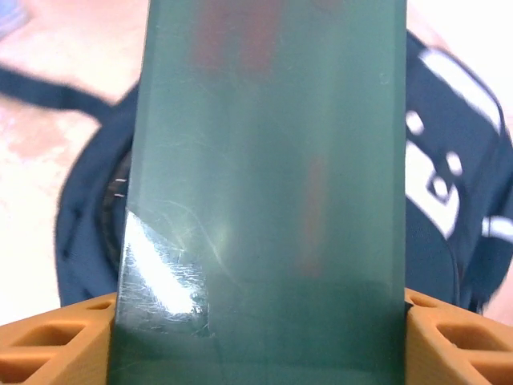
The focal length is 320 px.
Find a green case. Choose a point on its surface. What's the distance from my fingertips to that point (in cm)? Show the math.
Where the fingertips would meet: at (257, 304), depth ≈ 9.4 cm
Green case: at (262, 276), depth ≈ 6.9 cm
Forward = object depth − fingertip depth = 6.9 − 9.4 = -2.5 cm
Right of the fingertips ≈ 0.1 cm
Down from the fingertips ≈ -1.5 cm
Total distance = √(forward² + right² + down²) = √((-2.5)² + 0.1² + (-1.5)²) = 2.9 cm
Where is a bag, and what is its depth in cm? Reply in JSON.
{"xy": [458, 143], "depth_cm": 31.5}
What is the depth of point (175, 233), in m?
0.07
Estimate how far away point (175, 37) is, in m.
0.08
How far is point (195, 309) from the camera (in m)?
0.07
